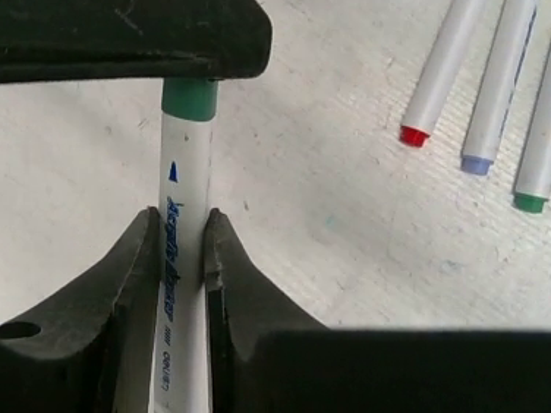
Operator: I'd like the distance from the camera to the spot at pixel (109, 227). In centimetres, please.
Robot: 29.1 centimetres
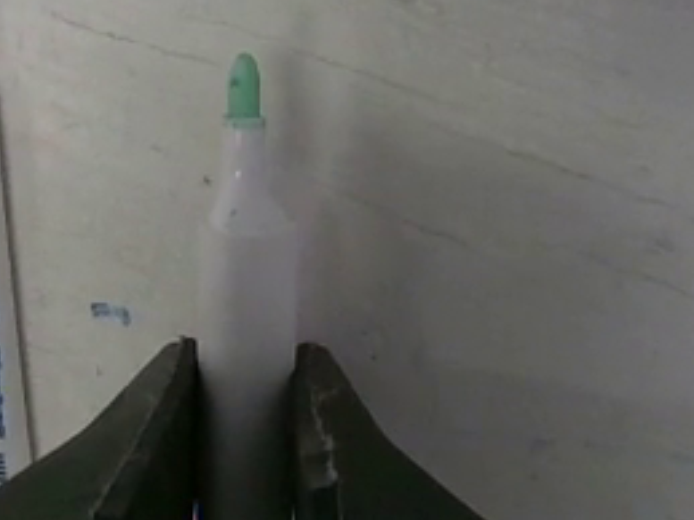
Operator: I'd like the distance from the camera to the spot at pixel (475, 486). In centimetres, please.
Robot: 14.8 centimetres
